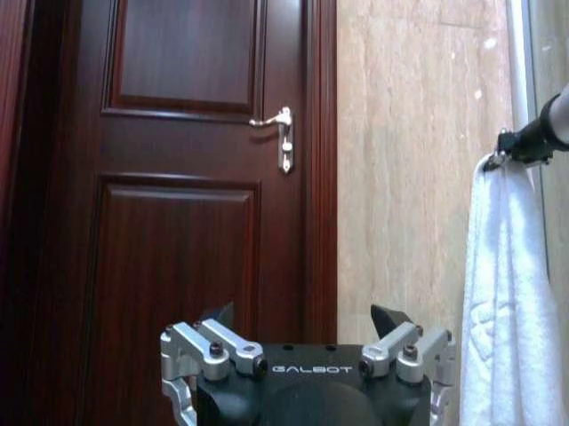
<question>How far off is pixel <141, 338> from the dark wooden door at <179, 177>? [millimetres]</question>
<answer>323</answer>
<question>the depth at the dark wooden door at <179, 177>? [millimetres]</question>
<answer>771</answer>
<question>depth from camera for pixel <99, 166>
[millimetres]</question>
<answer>754</answer>
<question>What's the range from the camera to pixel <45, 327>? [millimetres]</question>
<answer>703</answer>
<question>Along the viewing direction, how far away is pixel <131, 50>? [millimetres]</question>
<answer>798</answer>
